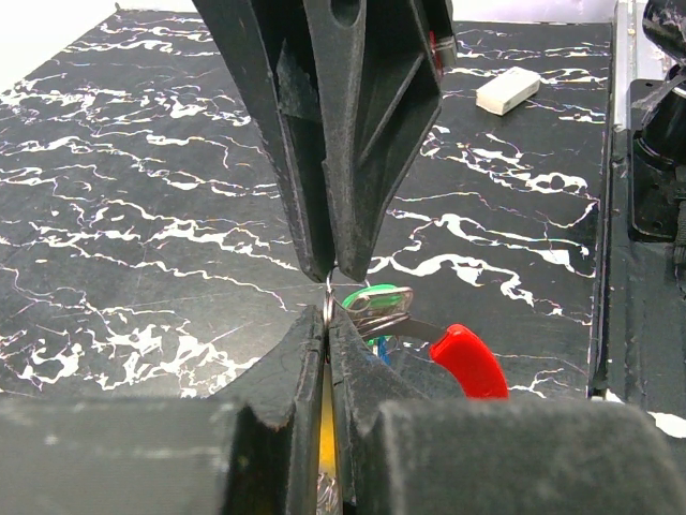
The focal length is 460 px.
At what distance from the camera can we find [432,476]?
0.099 feet

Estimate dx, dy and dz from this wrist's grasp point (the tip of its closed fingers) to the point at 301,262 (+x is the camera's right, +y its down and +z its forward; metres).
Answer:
(-0.008, -0.018, 0.006)

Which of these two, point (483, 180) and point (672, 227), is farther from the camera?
point (483, 180)

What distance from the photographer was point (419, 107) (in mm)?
172

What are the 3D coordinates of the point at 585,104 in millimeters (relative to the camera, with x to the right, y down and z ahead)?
(222, -140, 427)

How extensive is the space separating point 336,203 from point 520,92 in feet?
1.18

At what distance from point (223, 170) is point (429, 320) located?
0.790 feet

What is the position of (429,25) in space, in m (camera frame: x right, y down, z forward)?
(0.030, -0.080, 0.161)

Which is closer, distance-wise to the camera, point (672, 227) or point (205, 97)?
point (672, 227)

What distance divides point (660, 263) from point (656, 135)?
106 mm

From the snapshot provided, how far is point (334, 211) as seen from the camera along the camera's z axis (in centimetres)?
14.2

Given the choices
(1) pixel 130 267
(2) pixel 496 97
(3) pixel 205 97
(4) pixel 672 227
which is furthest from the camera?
(3) pixel 205 97

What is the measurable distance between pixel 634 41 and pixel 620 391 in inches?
16.12

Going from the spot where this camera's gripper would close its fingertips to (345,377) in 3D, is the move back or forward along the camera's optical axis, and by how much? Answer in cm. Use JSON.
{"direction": "back", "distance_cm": 6.2}

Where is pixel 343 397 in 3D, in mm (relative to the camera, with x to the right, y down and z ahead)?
(0, 24, 78)

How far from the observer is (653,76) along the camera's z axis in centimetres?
44.7

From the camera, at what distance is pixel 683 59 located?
11.54 inches

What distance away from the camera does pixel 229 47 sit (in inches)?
5.49

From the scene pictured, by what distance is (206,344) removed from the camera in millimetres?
305

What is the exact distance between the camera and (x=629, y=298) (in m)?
0.30

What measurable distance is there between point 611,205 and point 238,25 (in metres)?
0.32

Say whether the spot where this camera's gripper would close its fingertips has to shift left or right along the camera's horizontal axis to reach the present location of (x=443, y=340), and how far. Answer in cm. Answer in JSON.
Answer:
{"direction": "right", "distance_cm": 4.2}

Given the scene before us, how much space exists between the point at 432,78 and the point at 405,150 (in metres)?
0.03

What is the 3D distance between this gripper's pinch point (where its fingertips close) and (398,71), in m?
0.09

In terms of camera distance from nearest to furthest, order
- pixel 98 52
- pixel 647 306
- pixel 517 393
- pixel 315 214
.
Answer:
pixel 315 214 < pixel 517 393 < pixel 647 306 < pixel 98 52

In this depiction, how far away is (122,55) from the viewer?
0.62 meters

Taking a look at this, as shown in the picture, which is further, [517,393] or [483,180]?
[483,180]
